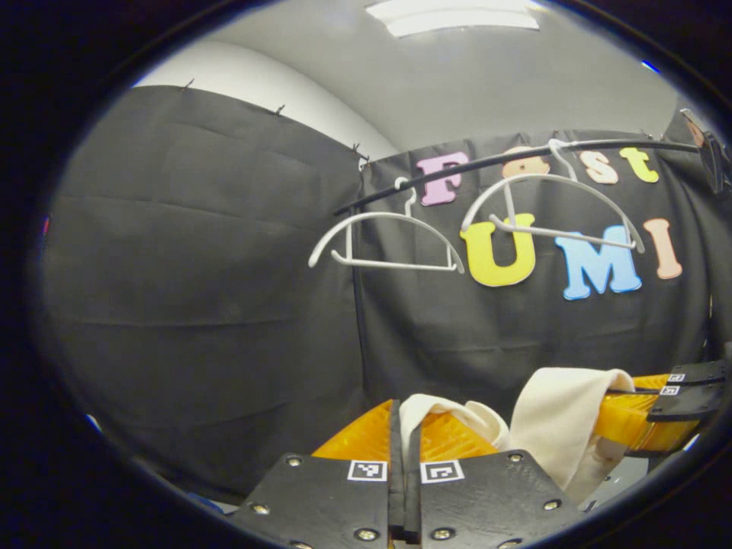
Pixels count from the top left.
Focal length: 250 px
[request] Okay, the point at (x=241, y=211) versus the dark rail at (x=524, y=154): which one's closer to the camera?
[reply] dark rail at (x=524, y=154)
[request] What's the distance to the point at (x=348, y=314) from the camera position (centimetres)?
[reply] 104.8
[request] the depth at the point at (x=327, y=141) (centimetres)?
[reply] 120.8
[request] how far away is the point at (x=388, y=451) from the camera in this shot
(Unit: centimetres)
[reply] 7.8
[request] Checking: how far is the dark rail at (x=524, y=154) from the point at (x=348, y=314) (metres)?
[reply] 0.930
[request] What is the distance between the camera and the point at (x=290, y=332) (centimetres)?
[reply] 82.5
